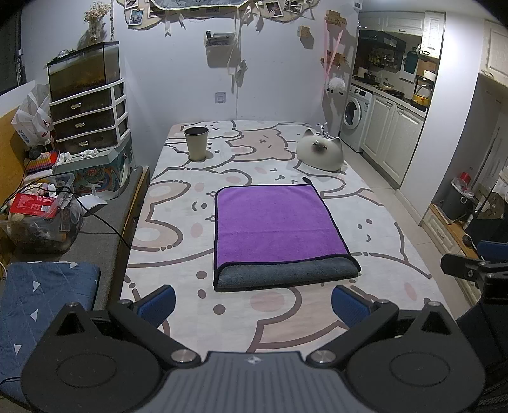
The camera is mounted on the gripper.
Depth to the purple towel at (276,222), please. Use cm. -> 57.1 cm.
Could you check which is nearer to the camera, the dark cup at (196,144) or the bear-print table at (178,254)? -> The bear-print table.
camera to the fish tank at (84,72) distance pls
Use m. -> 0.618 m.
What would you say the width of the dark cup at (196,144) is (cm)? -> 6.9 cm.
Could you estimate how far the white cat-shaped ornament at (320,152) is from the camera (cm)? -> 75.5 cm.
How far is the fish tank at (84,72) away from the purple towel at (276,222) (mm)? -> 985 mm.
